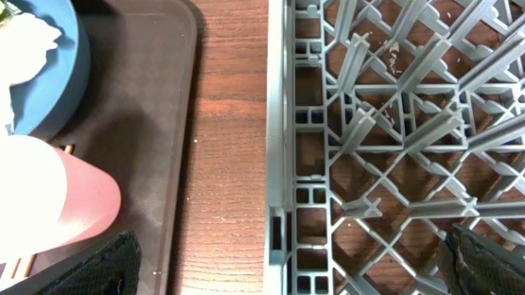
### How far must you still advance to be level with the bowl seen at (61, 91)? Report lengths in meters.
0.17 meters.

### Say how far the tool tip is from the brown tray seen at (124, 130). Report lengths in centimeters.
24 centimeters.

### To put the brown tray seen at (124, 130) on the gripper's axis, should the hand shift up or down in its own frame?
Down.

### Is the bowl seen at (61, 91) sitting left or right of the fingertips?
Left.

